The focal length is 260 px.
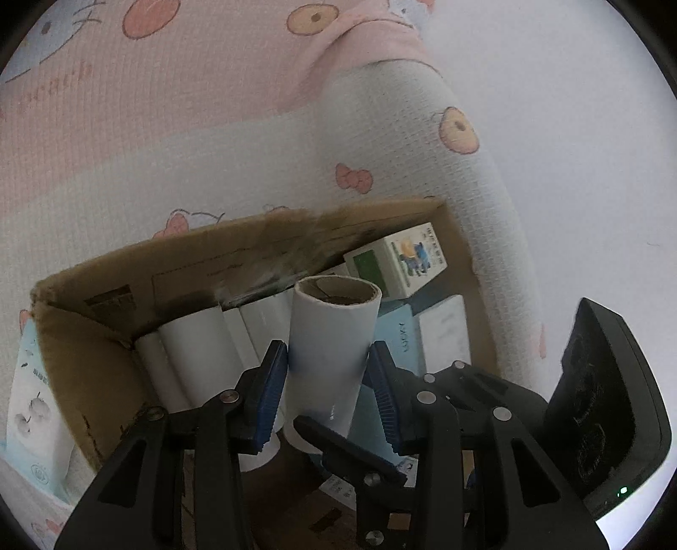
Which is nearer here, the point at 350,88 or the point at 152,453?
the point at 152,453

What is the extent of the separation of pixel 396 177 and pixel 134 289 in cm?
27.2

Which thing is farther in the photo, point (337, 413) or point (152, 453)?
point (337, 413)

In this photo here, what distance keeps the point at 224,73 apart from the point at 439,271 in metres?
0.355

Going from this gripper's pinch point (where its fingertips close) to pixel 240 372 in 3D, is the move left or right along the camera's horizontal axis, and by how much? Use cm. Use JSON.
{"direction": "left", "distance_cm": 5.6}

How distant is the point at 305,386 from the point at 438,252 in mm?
183

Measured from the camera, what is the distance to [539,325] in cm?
24.1

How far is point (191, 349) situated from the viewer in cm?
12.5

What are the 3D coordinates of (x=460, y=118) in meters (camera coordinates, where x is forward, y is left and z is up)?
(0.219, -0.139, 0.180)

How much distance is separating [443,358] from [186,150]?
37.7 cm

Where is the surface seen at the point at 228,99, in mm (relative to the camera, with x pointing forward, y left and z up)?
(269, 144, 249)

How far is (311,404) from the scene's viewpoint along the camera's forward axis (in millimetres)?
116

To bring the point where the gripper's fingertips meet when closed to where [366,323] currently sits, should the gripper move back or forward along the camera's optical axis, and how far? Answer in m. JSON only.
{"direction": "back", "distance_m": 0.020}

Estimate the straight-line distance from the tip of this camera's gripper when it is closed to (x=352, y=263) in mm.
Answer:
99

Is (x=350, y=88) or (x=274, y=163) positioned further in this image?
(x=274, y=163)

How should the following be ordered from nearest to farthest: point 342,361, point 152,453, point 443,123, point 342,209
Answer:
point 152,453, point 342,361, point 342,209, point 443,123

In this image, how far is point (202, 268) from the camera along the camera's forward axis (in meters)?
0.103

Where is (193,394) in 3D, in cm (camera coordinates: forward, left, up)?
(12.5, 8.2, -6.5)

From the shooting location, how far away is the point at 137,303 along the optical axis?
9.1 centimetres

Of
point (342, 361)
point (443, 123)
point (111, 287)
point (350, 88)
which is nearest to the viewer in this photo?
point (111, 287)

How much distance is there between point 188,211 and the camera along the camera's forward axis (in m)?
0.257

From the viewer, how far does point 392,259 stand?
19.0 cm

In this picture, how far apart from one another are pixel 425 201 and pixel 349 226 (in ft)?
0.286

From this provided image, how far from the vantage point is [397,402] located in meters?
0.078

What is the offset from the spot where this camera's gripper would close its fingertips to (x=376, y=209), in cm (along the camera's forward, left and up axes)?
(2.7, -2.7, 8.0)

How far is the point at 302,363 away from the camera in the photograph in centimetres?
11.4

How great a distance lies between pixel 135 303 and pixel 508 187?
34.5cm
